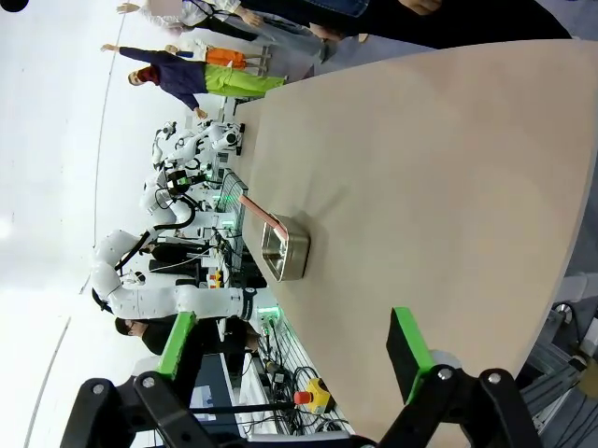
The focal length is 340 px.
(1) Find the real distance, not the image one, between the point at (81,231) and the point at (580,306).
Solution: About 6.090 metres, straight-line.
(2) distance camera the point at (330,361)
Solution: Somewhere near 0.603 metres.
(3) The point at (265,399) — depth?
Solution: 1.246 metres, roughly.
